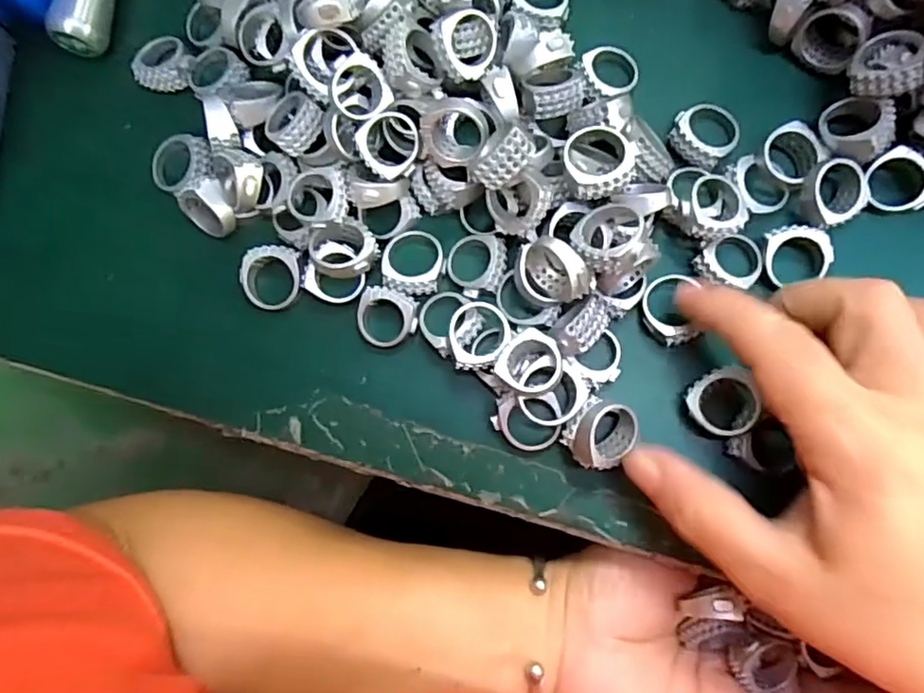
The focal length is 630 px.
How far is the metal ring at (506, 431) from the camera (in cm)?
23.2
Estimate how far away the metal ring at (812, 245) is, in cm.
23.0
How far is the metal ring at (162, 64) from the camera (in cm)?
25.9
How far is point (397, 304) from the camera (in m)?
0.24
